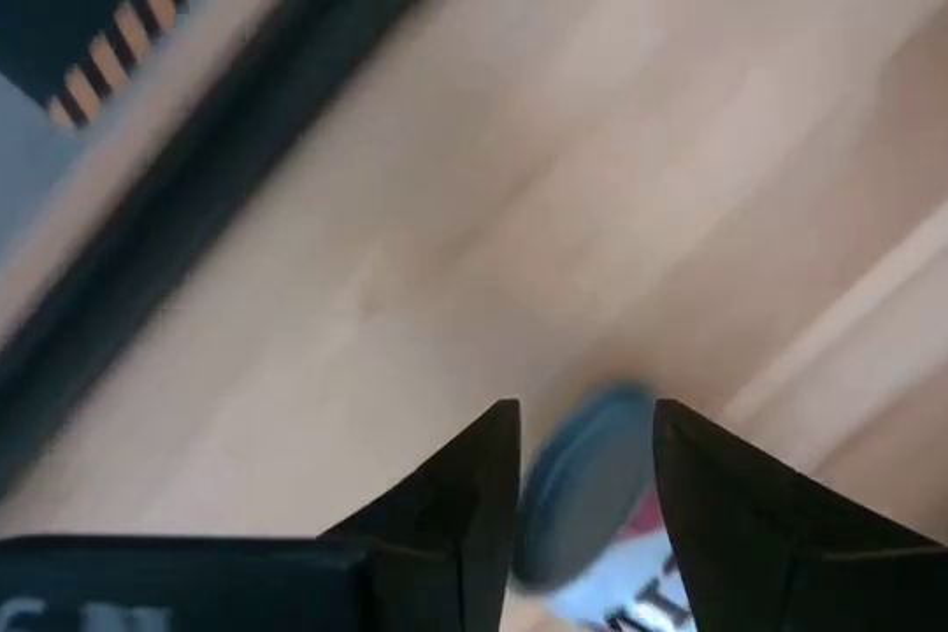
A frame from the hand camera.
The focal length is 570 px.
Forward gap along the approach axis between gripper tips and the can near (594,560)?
48 mm
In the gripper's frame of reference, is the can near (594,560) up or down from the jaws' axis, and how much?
down 79 mm
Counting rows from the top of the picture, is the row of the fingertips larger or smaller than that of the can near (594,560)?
smaller
